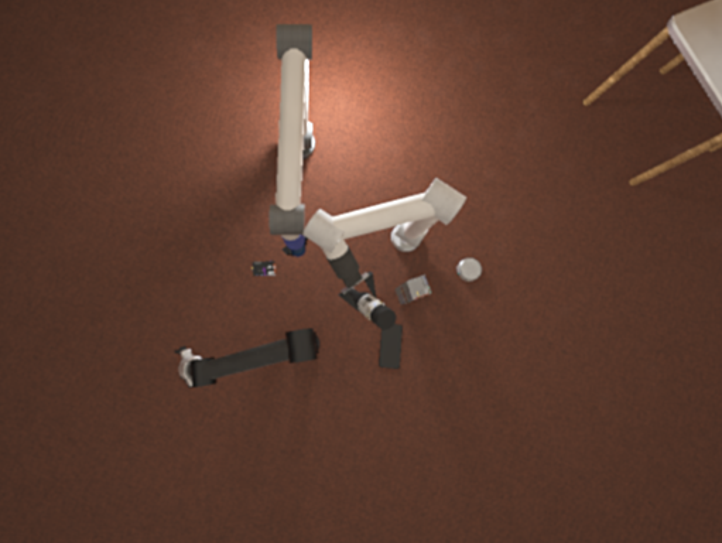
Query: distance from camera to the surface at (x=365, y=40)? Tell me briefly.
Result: Approximately 1.81 m.
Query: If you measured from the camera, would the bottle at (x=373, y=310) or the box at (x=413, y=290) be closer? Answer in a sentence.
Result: The bottle is in front.
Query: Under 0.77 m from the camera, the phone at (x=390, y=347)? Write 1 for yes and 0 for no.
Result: 0
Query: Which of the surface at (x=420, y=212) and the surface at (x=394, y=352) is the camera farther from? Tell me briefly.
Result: The surface at (x=394, y=352), by depth.
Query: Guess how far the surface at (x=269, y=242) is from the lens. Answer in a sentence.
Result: The camera is 1.63 m from the surface at (x=269, y=242).
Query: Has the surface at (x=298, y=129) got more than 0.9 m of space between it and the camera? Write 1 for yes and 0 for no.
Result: 1
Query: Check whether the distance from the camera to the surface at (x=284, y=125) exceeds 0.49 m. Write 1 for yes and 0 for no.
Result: 1
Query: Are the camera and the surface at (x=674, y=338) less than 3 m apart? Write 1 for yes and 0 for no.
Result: 1
